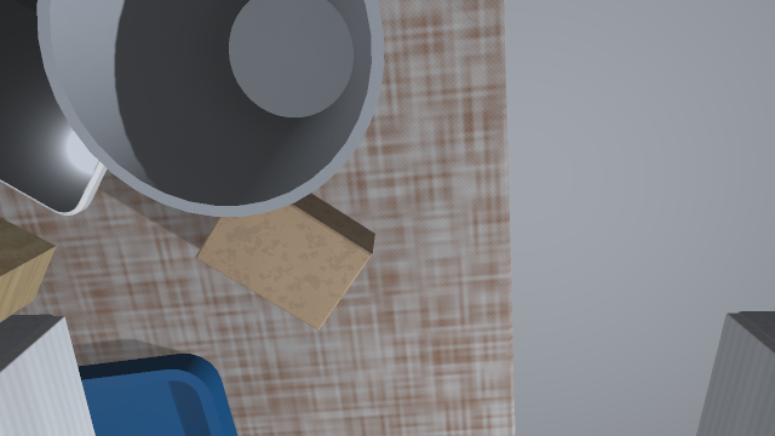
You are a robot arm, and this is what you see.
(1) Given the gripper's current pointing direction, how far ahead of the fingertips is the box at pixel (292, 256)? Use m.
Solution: 0.126 meters
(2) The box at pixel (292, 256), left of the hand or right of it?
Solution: left
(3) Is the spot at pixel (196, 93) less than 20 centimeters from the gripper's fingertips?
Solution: yes
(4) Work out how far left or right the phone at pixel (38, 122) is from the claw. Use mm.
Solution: 150 millimeters to the left
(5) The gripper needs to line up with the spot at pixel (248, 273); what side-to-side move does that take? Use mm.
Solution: 60 millimeters to the left
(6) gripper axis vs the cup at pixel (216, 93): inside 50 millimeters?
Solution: no
